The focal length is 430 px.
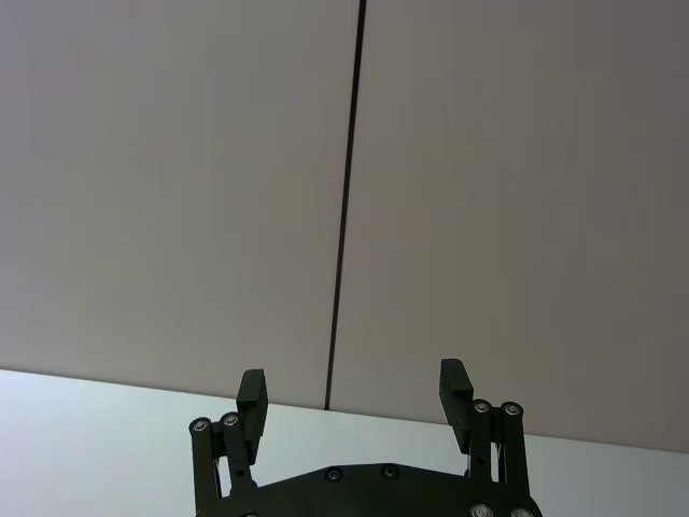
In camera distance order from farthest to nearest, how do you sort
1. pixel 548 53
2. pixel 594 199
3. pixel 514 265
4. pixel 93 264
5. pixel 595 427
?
1. pixel 595 427
2. pixel 93 264
3. pixel 514 265
4. pixel 594 199
5. pixel 548 53

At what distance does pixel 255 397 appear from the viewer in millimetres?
154

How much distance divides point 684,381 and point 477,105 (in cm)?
29.8

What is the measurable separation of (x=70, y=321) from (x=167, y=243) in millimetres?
133

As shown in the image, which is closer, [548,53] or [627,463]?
[548,53]

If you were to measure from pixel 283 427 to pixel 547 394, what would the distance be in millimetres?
237

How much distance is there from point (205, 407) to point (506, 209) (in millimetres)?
313

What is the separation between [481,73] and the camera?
0.260 meters

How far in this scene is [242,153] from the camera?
11.70 inches

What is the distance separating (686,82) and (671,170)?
55mm

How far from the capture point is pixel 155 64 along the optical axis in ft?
0.902

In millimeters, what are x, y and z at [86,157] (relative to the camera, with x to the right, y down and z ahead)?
(-186, -74, 308)

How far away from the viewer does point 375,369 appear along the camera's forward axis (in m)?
0.376

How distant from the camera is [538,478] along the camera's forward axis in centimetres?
36.2

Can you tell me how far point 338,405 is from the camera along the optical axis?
40.0 cm

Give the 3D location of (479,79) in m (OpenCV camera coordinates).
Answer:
(0.086, -0.112, 0.262)

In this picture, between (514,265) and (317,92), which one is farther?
(514,265)

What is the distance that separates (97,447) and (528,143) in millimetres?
407

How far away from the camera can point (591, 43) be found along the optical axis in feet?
0.809

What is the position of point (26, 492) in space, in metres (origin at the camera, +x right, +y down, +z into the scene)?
(-0.235, 0.174, 0.314)

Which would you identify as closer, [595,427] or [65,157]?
[65,157]

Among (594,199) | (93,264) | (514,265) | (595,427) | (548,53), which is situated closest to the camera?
(548,53)

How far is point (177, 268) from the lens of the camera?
0.345 m
